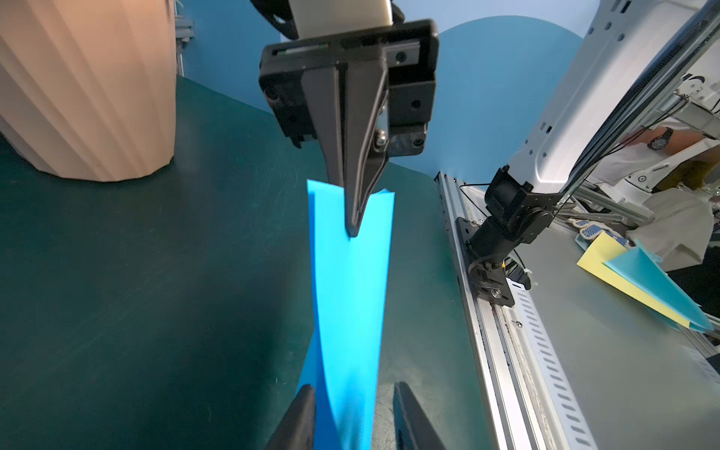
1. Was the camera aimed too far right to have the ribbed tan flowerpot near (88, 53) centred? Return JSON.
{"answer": "yes"}
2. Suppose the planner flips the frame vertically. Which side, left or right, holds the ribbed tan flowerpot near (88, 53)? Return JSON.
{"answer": "left"}
